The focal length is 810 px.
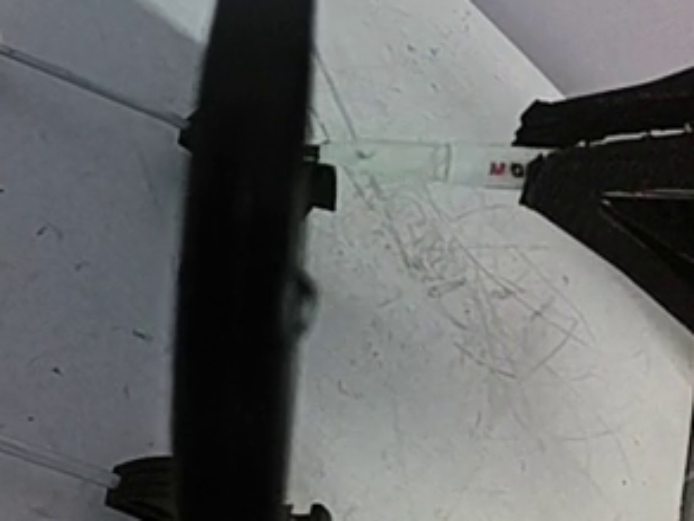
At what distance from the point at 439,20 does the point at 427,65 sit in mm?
78

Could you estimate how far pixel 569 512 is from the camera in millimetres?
362

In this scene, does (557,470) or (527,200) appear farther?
(557,470)

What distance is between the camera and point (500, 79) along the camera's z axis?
1.916 feet

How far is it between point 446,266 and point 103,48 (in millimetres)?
197

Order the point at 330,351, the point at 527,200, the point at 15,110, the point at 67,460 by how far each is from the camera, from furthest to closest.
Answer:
the point at 330,351
the point at 15,110
the point at 67,460
the point at 527,200

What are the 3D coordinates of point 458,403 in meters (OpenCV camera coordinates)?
(0.050, 0.064, 0.355)

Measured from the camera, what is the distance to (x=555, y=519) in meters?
0.35

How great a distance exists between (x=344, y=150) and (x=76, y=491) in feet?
0.77

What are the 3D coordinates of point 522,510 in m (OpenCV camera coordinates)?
(0.079, 0.111, 0.343)

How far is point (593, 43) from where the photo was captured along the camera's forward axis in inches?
25.56

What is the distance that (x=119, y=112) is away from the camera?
1.055 feet

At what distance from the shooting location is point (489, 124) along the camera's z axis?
52.6 centimetres

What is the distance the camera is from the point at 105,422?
9.59 inches

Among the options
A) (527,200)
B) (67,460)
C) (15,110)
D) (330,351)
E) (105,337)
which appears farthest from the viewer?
(330,351)

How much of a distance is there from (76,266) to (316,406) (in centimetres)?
10.3

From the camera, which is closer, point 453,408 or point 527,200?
point 527,200

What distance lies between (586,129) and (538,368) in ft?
0.82

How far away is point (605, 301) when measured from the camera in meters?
0.49

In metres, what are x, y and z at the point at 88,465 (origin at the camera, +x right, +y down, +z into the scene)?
(-0.077, 0.064, 0.232)

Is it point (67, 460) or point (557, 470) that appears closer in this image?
point (67, 460)

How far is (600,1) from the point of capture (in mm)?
630

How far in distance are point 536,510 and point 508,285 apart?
5.14 inches
